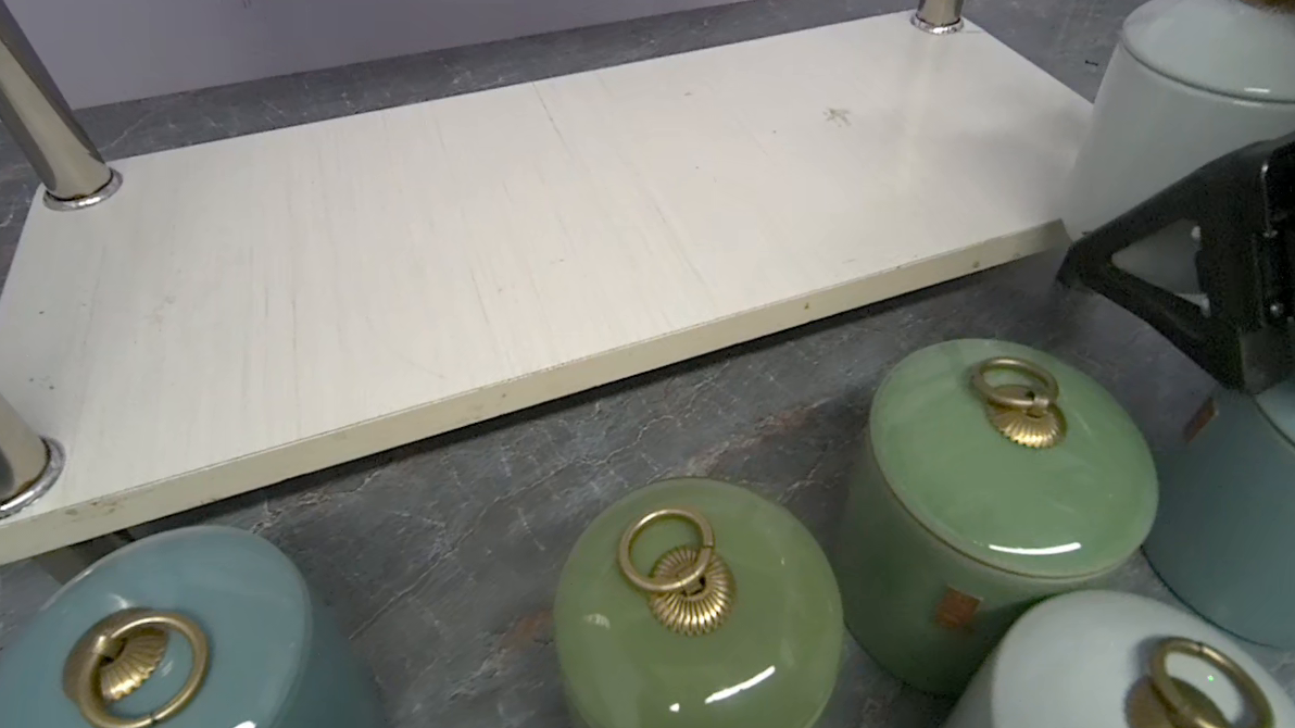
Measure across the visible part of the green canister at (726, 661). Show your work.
Actual size ≈ 6.8 cm
Edge pixels: (560, 667), (840, 658)
Size in pixels = √((840 - 560)² + (667 - 658)²) = 280 px
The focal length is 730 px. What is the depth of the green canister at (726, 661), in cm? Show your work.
Depth = focal length × actual size / size in pixels = 730 × 6.8 / 280 = 17.7 cm
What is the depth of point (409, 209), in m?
0.321
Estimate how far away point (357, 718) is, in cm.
21.6
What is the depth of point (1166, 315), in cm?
23.5
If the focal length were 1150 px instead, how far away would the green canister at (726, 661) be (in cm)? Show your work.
Depth = focal length × actual size / size in pixels = 1150 × 6.8 / 280 = 27.9 cm
